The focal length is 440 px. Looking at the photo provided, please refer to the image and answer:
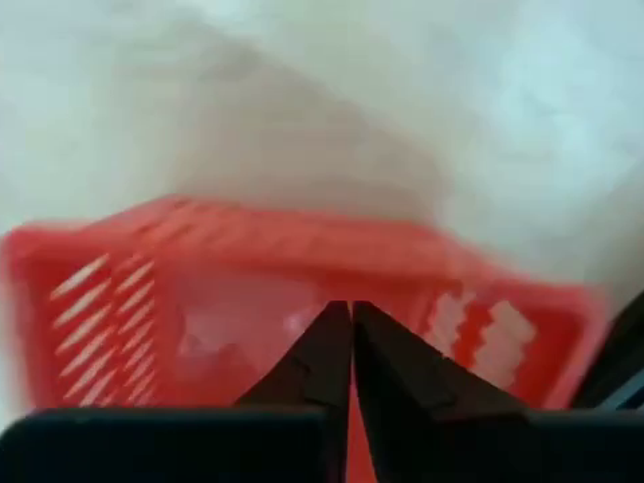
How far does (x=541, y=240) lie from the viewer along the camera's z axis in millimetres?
147

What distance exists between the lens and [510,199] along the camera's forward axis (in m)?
0.139

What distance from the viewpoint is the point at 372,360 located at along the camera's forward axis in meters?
0.082

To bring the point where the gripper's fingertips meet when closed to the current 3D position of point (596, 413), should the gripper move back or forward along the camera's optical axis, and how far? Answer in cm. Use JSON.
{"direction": "back", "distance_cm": 7.3}

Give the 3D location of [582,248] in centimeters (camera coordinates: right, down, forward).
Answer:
(8.8, 0.3, 14.9)

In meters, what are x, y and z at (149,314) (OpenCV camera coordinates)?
(-0.058, 0.025, 0.143)

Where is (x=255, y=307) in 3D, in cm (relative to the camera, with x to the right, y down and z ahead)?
(-2.3, 2.3, 15.0)

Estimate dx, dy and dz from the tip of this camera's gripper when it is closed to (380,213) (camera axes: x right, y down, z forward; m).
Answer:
(0.012, -0.028, 0.029)

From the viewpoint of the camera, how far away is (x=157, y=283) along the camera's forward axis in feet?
0.470

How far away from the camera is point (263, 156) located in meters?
0.127

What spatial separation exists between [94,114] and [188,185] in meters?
0.032

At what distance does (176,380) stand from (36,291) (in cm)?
8.0

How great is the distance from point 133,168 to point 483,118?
10.3cm

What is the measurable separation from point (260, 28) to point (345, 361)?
0.087 meters

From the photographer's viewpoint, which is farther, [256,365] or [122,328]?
[256,365]

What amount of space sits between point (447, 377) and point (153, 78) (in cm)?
10.3

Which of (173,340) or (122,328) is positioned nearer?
(122,328)

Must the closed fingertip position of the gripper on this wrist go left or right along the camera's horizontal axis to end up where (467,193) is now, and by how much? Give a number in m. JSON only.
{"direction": "right", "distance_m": 0.039}

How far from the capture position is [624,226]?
0.145 m

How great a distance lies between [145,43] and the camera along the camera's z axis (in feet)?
0.365

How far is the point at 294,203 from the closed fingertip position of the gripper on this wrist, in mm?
43

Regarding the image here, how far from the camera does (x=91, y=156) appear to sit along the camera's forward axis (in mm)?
124

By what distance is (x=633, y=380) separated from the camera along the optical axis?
0.494ft

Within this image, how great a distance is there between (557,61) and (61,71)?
0.440 feet

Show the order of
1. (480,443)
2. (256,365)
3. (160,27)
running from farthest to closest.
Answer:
(256,365)
(160,27)
(480,443)

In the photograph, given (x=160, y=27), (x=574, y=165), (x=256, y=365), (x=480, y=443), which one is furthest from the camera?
(x=256, y=365)
